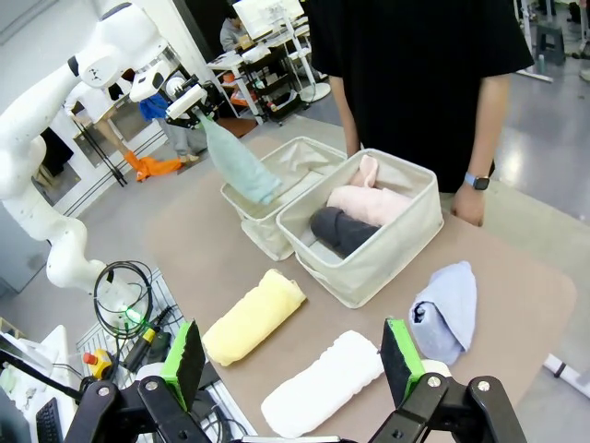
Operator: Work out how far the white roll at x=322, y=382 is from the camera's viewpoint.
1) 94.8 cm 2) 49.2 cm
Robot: 2
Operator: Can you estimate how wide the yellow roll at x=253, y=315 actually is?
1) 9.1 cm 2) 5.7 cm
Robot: 1
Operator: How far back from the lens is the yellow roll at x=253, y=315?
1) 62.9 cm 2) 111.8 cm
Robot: 1
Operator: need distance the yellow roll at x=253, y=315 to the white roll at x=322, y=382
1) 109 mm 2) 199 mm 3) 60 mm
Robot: 2
